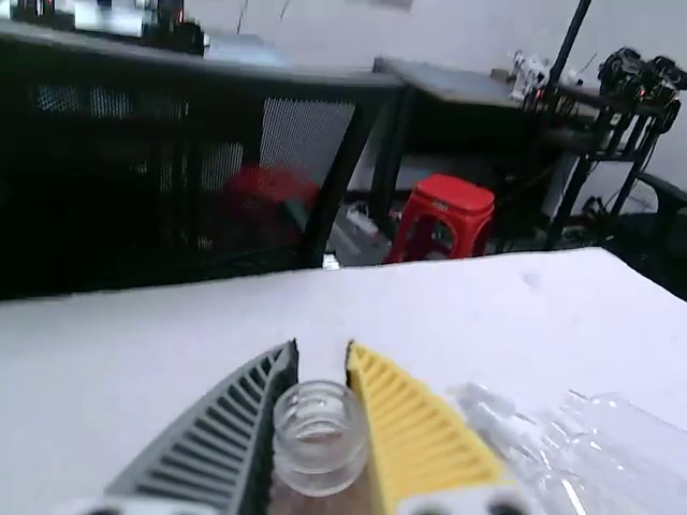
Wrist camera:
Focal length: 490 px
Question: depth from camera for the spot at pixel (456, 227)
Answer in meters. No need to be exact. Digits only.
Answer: 1.4

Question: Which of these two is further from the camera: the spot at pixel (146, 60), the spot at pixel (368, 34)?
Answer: spot at pixel (368, 34)

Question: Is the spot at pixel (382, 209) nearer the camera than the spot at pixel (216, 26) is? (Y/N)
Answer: N

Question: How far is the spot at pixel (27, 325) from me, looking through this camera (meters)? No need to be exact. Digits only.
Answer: 0.3

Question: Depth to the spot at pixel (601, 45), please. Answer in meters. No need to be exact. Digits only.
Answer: 2.0

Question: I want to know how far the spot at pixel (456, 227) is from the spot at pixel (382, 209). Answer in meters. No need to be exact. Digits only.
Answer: 0.6

